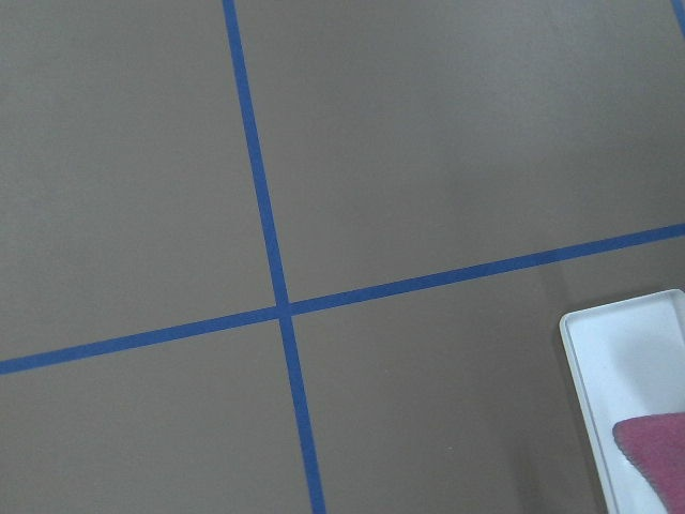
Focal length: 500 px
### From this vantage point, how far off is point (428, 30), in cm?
44.1 centimetres

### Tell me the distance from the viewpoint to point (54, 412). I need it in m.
0.371 metres

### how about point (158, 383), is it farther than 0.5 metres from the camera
no

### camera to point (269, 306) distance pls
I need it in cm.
39.2 centimetres

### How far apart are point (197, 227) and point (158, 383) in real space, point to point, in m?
0.124 metres

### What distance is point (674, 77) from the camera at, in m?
0.442 metres

